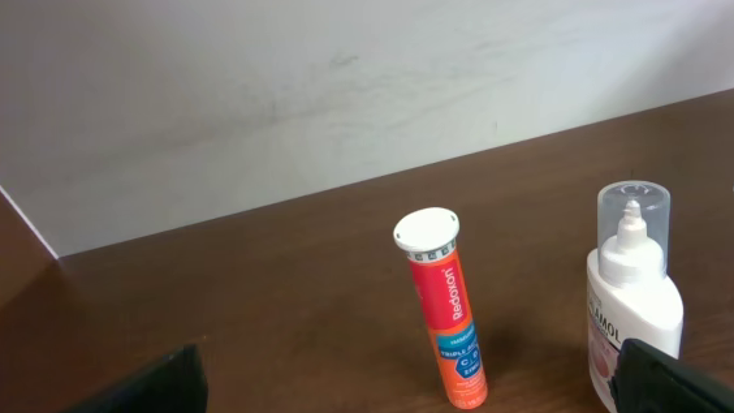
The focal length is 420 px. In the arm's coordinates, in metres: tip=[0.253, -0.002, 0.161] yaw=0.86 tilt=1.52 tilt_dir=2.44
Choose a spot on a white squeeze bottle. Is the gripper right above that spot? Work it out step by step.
White squeeze bottle: pixel (634, 300)
Going straight down, the gripper lands: below the image
Error right in the image ~ 0.090 m
Error up in the image ~ 0.087 m
Image right, in the arm's axes = (cos(yaw), sin(yaw)) = (cos(0.86), sin(0.86)) = (0.652, 0.758)
Image up, in the arm's axes = (-sin(yaw), cos(yaw)) = (-0.758, 0.652)
Move = error right * image right + error up * image up = 0.090 * (0.652, 0.758) + 0.087 * (-0.758, 0.652) = (-0.007, 0.125) m
Goal = tip + move = (0.253, -0.002) + (-0.007, 0.125) = (0.246, 0.123) m
Length of the move = sqrt((-0.007)**2 + 0.125**2) = 0.125 m
Lined up (within 0.02 m)? 0.125 >= 0.02, so no
